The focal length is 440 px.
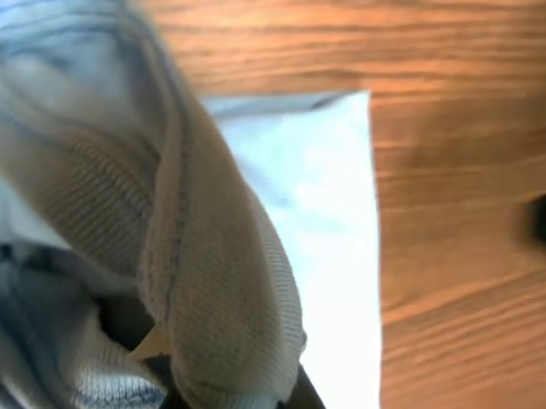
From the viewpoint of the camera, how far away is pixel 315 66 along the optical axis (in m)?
0.216

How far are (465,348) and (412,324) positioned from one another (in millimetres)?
44

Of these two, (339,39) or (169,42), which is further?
(339,39)

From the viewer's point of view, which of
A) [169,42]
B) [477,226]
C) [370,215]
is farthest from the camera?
[477,226]

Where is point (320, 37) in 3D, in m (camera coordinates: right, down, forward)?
(0.023, -0.082, 0.213)

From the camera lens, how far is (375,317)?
0.256 meters

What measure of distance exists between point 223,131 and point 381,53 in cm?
9.0

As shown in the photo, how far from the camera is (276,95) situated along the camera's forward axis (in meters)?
0.215

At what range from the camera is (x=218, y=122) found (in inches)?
8.10

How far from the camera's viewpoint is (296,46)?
0.211 meters

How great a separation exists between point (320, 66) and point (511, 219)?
5.92 inches

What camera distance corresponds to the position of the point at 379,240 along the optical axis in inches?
9.82

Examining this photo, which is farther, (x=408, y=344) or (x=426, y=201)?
(x=408, y=344)

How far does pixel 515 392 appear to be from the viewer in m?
0.305

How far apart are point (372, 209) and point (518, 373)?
16.5 centimetres

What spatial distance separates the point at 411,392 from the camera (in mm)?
282

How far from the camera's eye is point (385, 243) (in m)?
0.251

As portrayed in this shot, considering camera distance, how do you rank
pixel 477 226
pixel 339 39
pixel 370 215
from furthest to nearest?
1. pixel 477 226
2. pixel 370 215
3. pixel 339 39

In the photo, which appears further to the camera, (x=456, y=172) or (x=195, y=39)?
(x=456, y=172)

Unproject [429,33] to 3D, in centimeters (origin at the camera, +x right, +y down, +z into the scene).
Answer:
(8.0, -8.8, 22.7)

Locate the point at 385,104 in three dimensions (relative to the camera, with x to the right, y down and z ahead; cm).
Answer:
(5.8, -5.2, 23.1)

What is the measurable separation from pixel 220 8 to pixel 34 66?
0.282 feet

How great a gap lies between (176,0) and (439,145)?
0.510 ft
